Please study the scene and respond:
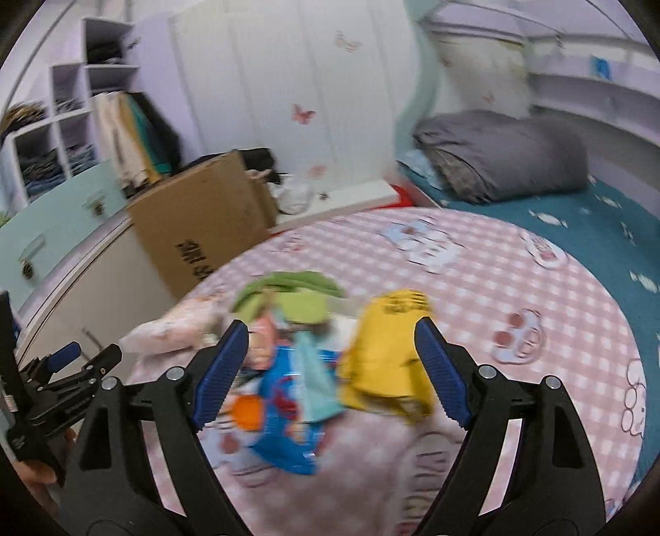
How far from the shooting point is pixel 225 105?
118.1 centimetres

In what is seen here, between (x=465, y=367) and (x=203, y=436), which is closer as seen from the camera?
(x=465, y=367)

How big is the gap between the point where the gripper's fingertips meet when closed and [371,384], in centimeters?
4.7

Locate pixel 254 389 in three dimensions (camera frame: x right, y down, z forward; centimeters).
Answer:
(-6.2, 10.9, 17.7)

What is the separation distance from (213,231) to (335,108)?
0.96 metres

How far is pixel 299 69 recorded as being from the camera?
111.9cm

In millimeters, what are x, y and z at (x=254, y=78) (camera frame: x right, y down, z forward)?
(-426, -972, 1122)

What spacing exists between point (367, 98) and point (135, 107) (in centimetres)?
124.4

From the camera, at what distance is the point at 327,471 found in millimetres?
122

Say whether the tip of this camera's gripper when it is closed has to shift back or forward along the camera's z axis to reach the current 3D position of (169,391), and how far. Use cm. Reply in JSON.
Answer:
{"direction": "back", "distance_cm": 7.0}

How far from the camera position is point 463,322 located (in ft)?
0.65

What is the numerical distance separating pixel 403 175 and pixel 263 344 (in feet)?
4.65

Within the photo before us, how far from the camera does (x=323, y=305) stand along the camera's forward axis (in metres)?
0.20

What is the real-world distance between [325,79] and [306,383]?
1.45 m

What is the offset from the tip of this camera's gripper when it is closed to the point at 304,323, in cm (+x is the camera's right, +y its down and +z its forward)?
(-2.2, 1.7, 6.0)

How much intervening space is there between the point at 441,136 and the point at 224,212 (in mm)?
1027

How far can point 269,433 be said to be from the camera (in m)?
0.14

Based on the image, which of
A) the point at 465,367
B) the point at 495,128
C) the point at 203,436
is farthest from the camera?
the point at 495,128

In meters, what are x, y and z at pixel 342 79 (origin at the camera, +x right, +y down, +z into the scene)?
(0.063, -0.961, 1.169)

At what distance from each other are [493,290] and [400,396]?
6.17 inches

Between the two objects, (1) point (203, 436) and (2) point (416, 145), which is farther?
(2) point (416, 145)

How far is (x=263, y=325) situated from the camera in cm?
21.3

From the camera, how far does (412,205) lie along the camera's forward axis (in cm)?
124.7

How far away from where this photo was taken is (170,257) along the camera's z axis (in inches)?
34.37

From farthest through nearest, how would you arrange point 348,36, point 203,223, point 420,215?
point 348,36 → point 203,223 → point 420,215

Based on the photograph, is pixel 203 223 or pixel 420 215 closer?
pixel 420 215

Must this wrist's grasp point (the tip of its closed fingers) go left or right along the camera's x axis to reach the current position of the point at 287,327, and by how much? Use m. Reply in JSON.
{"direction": "left", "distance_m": 0.036}
